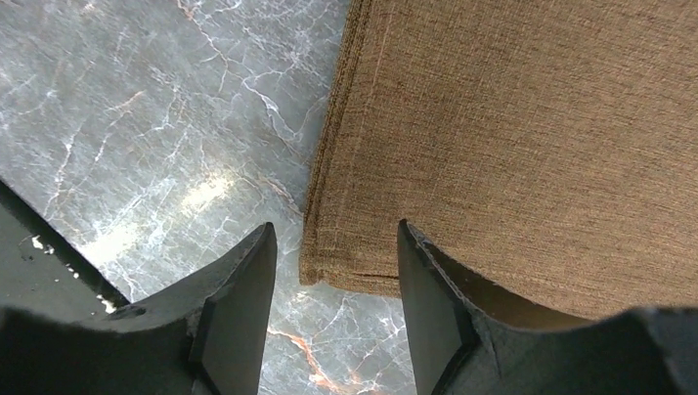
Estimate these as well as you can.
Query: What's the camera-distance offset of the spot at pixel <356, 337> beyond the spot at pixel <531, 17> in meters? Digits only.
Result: 0.061
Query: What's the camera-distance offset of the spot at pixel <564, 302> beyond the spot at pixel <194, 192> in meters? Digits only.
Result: 0.038
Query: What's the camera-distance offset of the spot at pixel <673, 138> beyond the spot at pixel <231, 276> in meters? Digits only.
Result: 0.062
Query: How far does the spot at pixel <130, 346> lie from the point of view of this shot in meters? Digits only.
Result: 0.047
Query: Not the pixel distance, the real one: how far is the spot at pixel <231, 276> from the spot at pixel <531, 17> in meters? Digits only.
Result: 0.120
